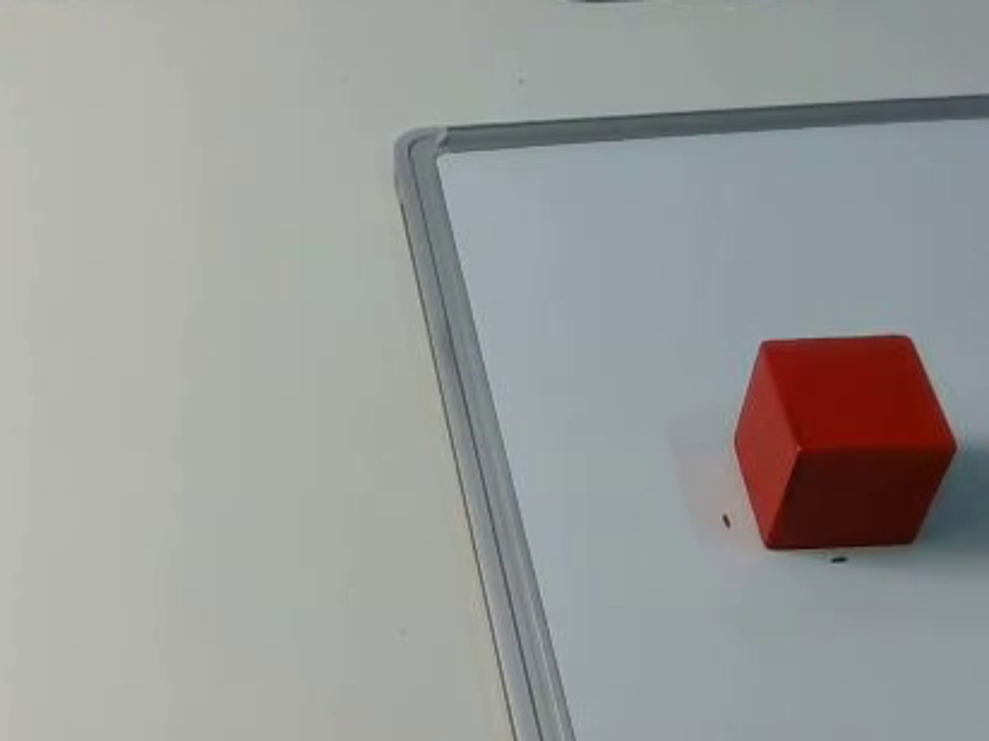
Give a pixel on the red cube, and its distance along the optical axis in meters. (x=846, y=440), 0.447m
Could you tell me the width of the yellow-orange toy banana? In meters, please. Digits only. Yellow-orange toy banana not found.
